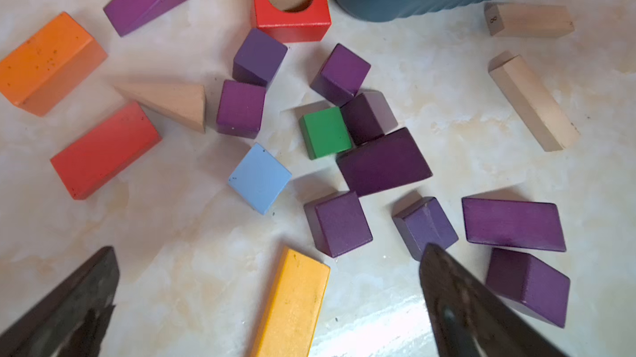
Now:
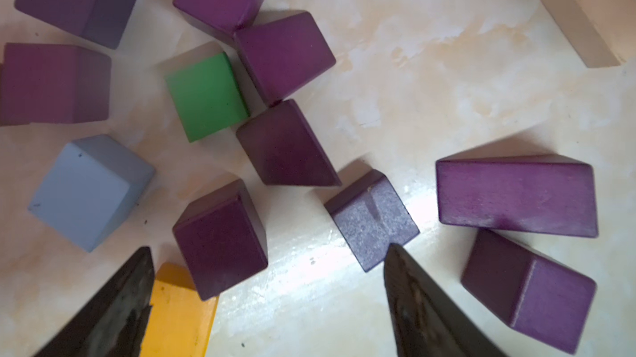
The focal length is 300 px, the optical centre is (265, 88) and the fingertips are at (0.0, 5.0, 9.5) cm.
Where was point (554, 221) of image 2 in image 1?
[539, 240]
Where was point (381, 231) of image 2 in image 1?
[434, 235]
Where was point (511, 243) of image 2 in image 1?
[515, 252]
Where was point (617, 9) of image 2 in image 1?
[556, 117]
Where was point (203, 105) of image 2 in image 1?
[325, 137]
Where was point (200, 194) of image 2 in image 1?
[312, 199]
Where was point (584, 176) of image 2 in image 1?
[553, 211]
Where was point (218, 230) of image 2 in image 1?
[345, 210]
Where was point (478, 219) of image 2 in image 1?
[492, 238]
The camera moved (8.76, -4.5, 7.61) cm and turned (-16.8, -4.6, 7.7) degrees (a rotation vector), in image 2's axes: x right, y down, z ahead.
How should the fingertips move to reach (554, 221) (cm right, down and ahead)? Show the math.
Match in image 1: (539, 240)
Lens distortion: small
Without the rotation = (539, 240) rotated by (16.8, 4.6, -7.7) degrees = (573, 111)
Shift in y = 111 − 221 = -110 px
Pixels from centre = 111 − 88 = 23 px
Depth = (focal length × move down − pixels from centre × move ahead) / shift = (300 × (-4.5) − 23 × 7.61) / (-110) = (-1350 − 175.03) / (-110) = -1525.03 / (-110) = 13.9 cm
Right of the camera ≈ 13.5 cm
Down from the camera ≈ 5.8 cm
From the fingertips = (right, down, depth) − fingertips = (13.5, 5.8, 13.9) − (0.0, 5.0, 9.5) = (13.5, 0.8, 4.4) cm
Between the fingers? no
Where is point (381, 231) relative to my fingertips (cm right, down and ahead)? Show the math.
Match in image 1: (434, 235)
Lens distortion: small
Without the rotation = (434, 235) rotated by (16.8, 4.6, -7.7) degrees = (463, 118)
Shift in y = 118 − 231 = -113 px
Pixels from centre = 118 − 88 = 30 px
Depth = (focal length × move down − pixels from centre × move ahead) / shift = (300 × (-4.5) − 30 × 7.61) / (-113) = (-1350 − 228.3) / (-113) = -1578.3 / (-113) = 14.0 cm
Right of the camera ≈ 5.4 cm
Down from the camera ≈ 6.3 cm
From the fingertips = (right, down, depth) − fingertips = (5.4, 6.3, 14.0) − (0.0, 5.0, 9.5) = (5.4, 1.3, 4.5) cm
Between the fingers? no
